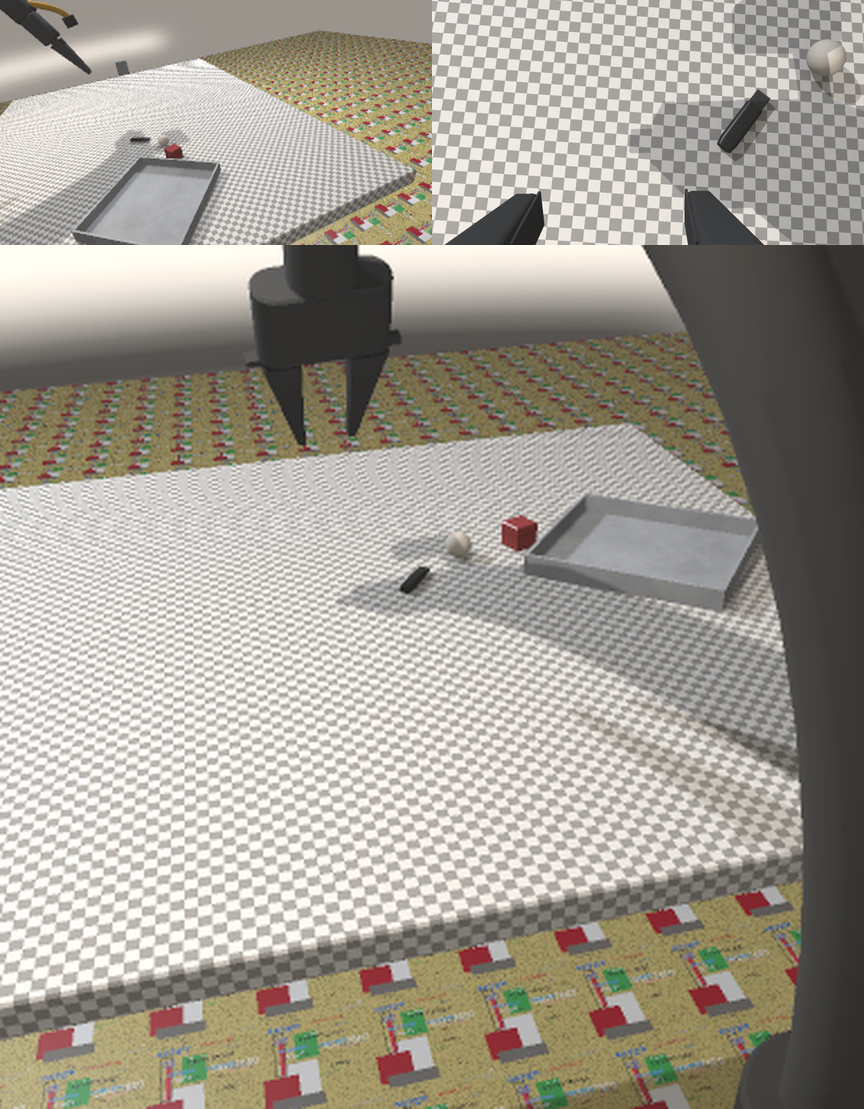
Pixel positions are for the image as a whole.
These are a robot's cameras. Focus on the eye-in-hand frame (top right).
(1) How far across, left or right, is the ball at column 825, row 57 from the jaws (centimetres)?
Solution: Right 13.9 centimetres.
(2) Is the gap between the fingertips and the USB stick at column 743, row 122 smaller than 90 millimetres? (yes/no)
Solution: No.
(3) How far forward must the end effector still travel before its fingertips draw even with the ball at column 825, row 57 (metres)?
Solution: About 0.195 metres.
